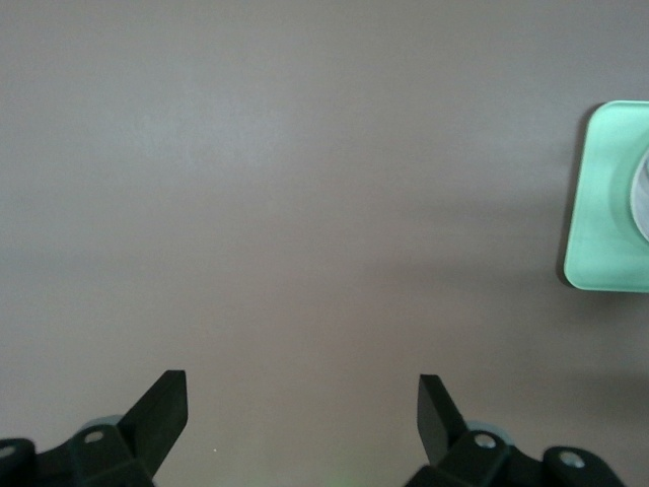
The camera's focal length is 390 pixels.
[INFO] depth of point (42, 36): 53.5cm
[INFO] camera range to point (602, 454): 63.7cm
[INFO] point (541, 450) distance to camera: 63.8cm
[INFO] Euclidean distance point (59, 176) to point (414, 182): 51.8cm
